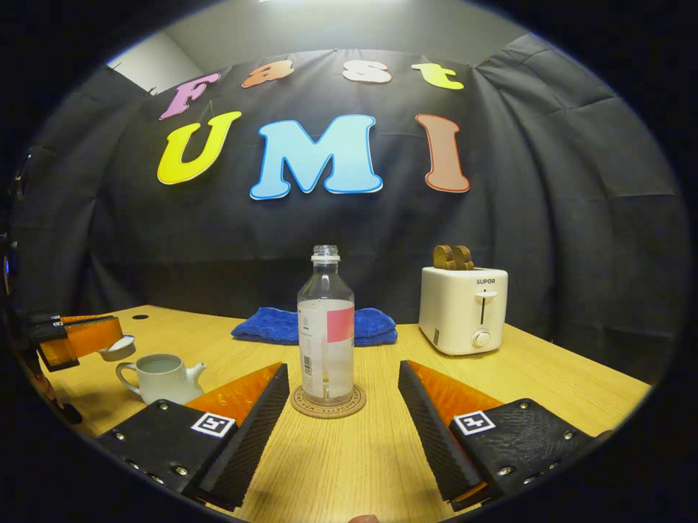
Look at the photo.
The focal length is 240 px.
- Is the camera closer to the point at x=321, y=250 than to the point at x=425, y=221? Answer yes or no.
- Yes.
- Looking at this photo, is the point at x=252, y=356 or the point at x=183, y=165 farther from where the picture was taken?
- The point at x=183, y=165.
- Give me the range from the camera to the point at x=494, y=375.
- Approx. 25.0 cm.
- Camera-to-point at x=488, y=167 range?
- Approx. 55.2 cm.
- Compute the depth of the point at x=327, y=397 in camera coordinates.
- Approx. 21.4 cm.
